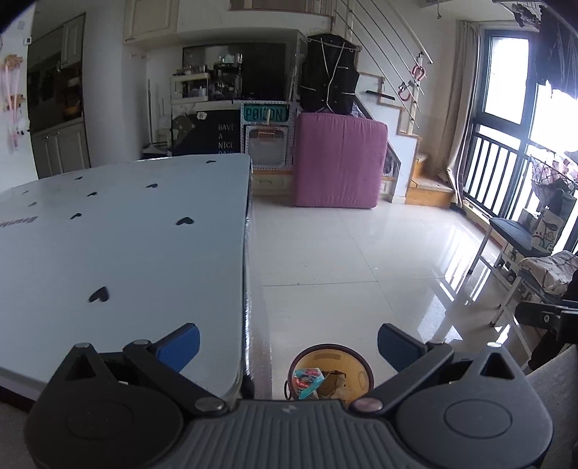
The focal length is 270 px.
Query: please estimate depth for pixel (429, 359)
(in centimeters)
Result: 8.0
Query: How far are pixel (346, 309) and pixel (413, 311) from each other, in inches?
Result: 14.8
